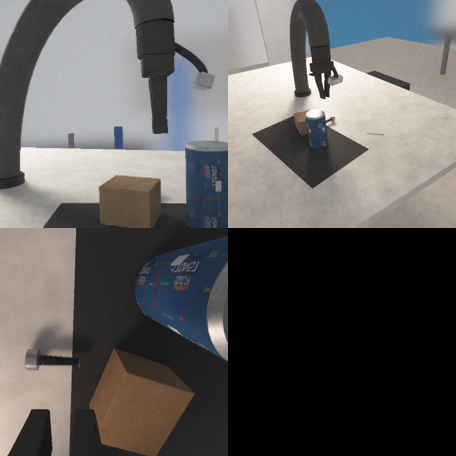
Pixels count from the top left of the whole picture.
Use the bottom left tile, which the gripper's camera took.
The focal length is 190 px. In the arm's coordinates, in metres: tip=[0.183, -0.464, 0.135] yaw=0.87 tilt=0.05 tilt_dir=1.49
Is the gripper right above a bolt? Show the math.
Bolt: pixel (38, 359)
Going straight down, the gripper lands at: (71, 343)
Error right in the picture ≈ -0.034 m
Error up in the picture ≈ -0.013 m
Picture right, in the arm's axes = (cos(yaw), sin(yaw)) = (cos(0.87), sin(0.87)) = (0.645, 0.764)
Picture up, in the arm's axes = (-sin(yaw), cos(yaw)) = (-0.764, 0.645)
Move = error right × picture right + error up × picture up = -0.034 × (0.645, 0.764) + (-0.013) × (-0.764, 0.645) = (-0.012, -0.034) m
Goal = tip + move = (0.183, -0.464) + (-0.012, -0.034) = (0.171, -0.498) m
Distance to move = √((-0.012)² + (-0.034)²) = 0.036 m
Lined up (within 0.02 m)? 0.036 ≥ 0.02, so no
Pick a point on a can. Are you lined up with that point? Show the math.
Can: pixel (226, 296)
Going straight down, the gripper lands at: (71, 343)
Error right in the picture ≈ 0.068 m
Error up in the picture ≈ 0.062 m
Picture right, in the arm's axes = (cos(yaw), sin(yaw)) = (cos(0.87), sin(0.87)) = (0.645, 0.764)
Picture up, in the arm's axes = (-sin(yaw), cos(yaw)) = (-0.764, 0.645)
Move = error right × picture right + error up × picture up = 0.068 × (0.645, 0.764) + 0.062 × (-0.764, 0.645) = (-0.004, 0.092) m
Goal = tip + move = (0.183, -0.464) + (-0.004, 0.092) = (0.179, -0.372) m
Distance to move = √((-0.004)² + 0.092²) = 0.092 m
Lined up (within 0.02 m)? 0.092 ≥ 0.02, so no
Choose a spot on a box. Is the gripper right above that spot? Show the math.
Box: pixel (138, 402)
Going straight down, the gripper lands at: (71, 343)
Error right in the picture ≈ 0.060 m
Error up in the picture ≈ -0.037 m
Picture right, in the arm's axes = (cos(yaw), sin(yaw)) = (cos(0.87), sin(0.87)) = (0.645, 0.764)
Picture up, in the arm's axes = (-sin(yaw), cos(yaw)) = (-0.764, 0.645)
Move = error right × picture right + error up × picture up = 0.060 × (0.645, 0.764) + (-0.037) × (-0.764, 0.645) = (0.067, 0.022) m
Goal = tip + move = (0.183, -0.464) + (0.067, 0.022) = (0.250, -0.442) m
Distance to move = √(0.067² + 0.022²) = 0.071 m
Lined up (within 0.02 m)? 0.071 ≥ 0.02, so no
